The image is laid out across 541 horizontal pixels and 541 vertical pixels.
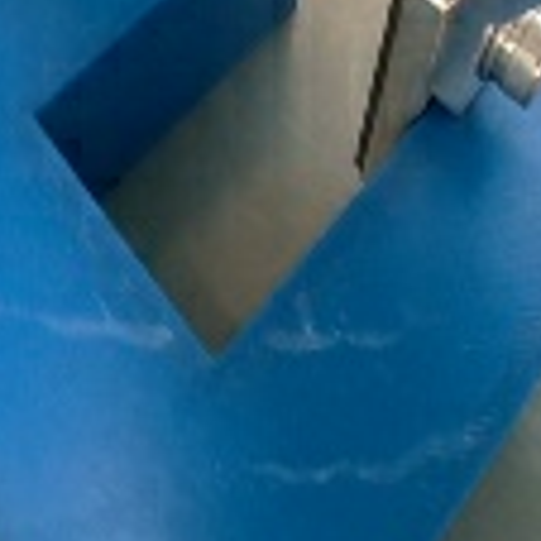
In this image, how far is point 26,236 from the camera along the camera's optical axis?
10.9 cm

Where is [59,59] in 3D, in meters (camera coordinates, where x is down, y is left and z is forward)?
(-0.026, 0.035, 0.121)

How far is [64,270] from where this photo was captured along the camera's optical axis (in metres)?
0.11

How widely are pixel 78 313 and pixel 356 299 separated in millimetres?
40

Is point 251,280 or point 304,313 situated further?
point 251,280

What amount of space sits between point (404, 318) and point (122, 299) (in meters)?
0.04

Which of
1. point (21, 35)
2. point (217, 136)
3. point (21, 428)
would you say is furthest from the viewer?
point (217, 136)

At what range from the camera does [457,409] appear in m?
0.11

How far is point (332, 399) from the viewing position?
10.6cm

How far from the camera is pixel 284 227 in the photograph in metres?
0.14

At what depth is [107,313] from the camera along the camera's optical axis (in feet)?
0.35

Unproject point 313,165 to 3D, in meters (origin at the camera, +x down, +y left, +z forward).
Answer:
(-0.015, -0.008, 0.146)

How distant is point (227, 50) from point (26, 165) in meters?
0.05

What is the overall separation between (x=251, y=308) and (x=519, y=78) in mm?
52

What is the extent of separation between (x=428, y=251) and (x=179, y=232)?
0.05 meters

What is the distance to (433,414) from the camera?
4.19 inches

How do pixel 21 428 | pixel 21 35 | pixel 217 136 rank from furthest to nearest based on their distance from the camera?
pixel 217 136, pixel 21 35, pixel 21 428

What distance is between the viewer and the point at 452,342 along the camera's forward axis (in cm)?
11.1

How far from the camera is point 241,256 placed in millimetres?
137

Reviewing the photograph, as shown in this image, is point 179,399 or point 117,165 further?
point 117,165

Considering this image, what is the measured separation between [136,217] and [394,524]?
63 millimetres

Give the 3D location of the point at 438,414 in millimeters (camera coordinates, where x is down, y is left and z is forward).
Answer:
(14, -22, 107)

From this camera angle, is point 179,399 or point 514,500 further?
point 514,500
